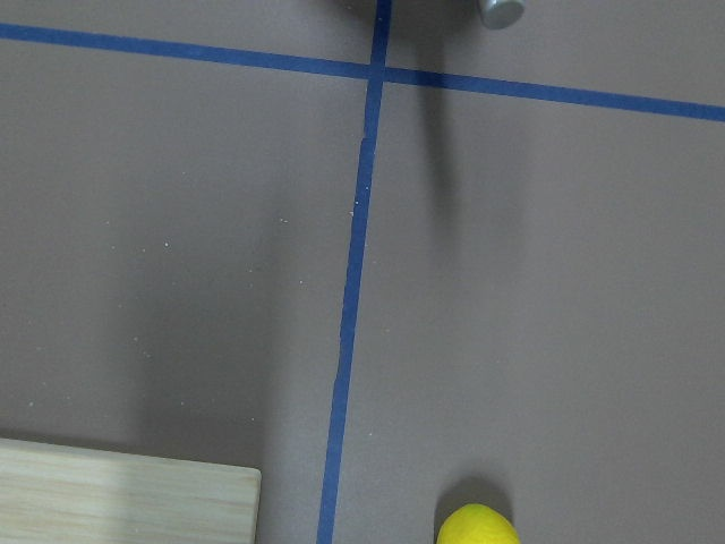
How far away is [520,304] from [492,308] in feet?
0.063

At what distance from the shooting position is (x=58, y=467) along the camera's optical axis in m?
0.328

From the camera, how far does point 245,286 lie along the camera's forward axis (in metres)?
0.347

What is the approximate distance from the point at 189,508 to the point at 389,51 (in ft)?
1.063

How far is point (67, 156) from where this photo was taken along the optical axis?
0.345 m

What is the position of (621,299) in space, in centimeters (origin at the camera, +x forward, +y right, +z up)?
(35.2, 17.3, -2.0)

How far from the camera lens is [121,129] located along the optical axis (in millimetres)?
347

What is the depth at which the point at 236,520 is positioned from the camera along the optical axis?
0.331 meters

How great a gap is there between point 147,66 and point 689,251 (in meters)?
0.384

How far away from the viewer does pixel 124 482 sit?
0.329m

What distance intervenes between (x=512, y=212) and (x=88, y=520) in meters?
0.336

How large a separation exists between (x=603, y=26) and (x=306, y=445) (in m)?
0.346

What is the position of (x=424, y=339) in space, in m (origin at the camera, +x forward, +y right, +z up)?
(0.348, 0.040, -0.046)

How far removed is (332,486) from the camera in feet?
1.130

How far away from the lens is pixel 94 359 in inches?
13.51

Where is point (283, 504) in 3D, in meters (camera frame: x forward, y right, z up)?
(0.344, -0.053, -0.154)

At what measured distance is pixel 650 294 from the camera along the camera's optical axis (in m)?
0.353

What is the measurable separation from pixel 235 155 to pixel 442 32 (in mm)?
162
